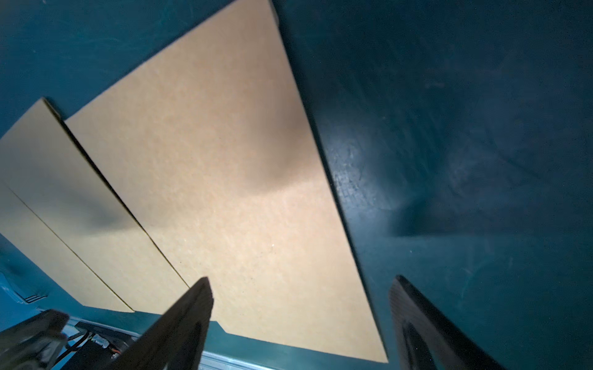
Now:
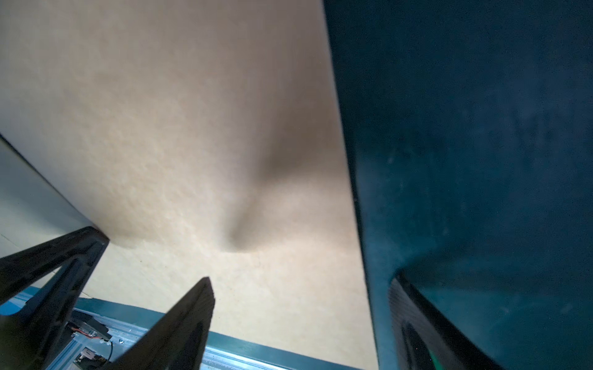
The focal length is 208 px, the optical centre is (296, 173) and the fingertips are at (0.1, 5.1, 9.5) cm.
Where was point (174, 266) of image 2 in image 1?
[206, 261]
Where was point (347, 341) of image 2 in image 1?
[352, 324]
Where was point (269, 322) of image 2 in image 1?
[285, 312]
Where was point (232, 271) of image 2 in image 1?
[252, 259]
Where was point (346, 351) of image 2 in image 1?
[353, 338]
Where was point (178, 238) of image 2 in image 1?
[211, 233]
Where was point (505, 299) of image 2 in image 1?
[463, 259]
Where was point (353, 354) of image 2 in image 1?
[360, 340]
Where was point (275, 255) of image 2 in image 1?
[283, 240]
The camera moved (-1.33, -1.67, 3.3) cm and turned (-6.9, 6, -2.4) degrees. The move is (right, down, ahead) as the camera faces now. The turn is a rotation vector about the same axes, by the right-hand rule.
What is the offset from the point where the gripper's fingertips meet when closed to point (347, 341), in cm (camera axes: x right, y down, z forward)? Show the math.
Match in image 1: (352, 324)
Lens distortion: small
Without the rotation = (352, 324) rotated by (6.9, -6, 2.4) degrees = (321, 288)
Disparity in y = 288 - 341 = -53 px
Pixels from centre = 288 - 173 = 115 px
Depth = (focal length * move down - pixels from centre * move ahead) / disparity = (208 * (-1.67) - 115 * 3.3) / (-53) = (-347.36 - 379.5) / (-53) = -726.86 / (-53) = 13.7 cm
Right of the camera ~ 3.4 cm
Down from the camera ~ 10.4 cm
Offset = (right, down, depth) - fingertips = (3.4, 10.4, 13.7) - (0.1, 5.1, 9.5) = (3.3, 5.3, 4.2) cm
If I closed now, would that point be between the fingertips? no
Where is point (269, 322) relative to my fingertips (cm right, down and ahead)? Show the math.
Match in image 1: (285, 312)
Lens distortion: small
Without the rotation = (285, 312) rotated by (6.9, -6, 2.4) degrees = (259, 279)
Disparity in y = 279 - 322 = -43 px
Pixels from centre = 279 - 173 = 106 px
Depth = (focal length * move down - pixels from centre * move ahead) / disparity = (208 * (-1.67) - 106 * 3.3) / (-43) = (-347.36 - 349.8) / (-43) = -697.16 / (-43) = 16.2 cm
Right of the camera ~ -2.1 cm
Down from the camera ~ 10.9 cm
Offset = (right, down, depth) - fingertips = (-2.1, 10.9, 16.2) - (0.1, 5.1, 9.5) = (-2.2, 5.8, 6.7) cm
If I closed now, would that point be between the fingertips? no
